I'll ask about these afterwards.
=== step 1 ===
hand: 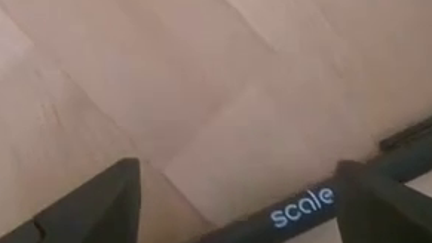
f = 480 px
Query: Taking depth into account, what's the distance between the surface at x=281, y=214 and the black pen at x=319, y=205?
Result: 0.011 m.
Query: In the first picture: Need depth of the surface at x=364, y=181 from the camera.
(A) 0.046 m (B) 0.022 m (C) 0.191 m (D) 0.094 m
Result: D
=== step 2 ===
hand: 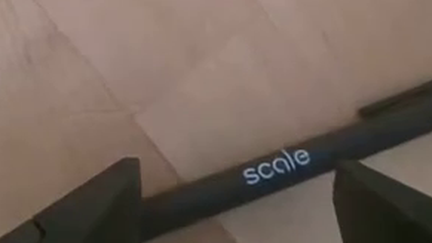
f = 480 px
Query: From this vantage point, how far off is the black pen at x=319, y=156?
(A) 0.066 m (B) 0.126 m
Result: B
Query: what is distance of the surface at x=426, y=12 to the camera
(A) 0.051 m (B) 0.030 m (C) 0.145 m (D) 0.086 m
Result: C
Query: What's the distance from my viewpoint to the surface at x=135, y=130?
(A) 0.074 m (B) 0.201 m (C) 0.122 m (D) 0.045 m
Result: C
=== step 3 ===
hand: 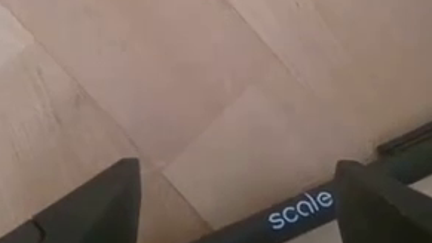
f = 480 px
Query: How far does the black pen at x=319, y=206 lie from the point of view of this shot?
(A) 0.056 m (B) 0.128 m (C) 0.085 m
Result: B
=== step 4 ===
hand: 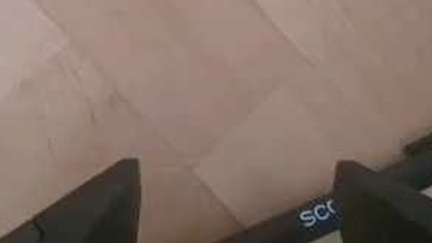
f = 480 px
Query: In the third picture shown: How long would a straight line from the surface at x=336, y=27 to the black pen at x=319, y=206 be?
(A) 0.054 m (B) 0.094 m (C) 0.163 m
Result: A
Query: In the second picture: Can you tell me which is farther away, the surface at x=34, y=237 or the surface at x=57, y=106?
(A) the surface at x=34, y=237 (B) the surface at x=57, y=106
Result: B
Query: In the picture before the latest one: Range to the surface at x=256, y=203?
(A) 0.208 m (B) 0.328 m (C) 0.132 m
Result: C
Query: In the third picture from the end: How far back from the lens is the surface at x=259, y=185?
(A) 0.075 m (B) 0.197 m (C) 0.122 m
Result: C
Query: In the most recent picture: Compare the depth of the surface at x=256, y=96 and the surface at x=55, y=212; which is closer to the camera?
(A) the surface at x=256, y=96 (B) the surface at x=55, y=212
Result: B
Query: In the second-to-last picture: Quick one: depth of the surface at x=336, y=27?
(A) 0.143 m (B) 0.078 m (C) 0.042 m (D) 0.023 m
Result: A
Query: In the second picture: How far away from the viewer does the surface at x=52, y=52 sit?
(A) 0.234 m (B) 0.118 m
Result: B
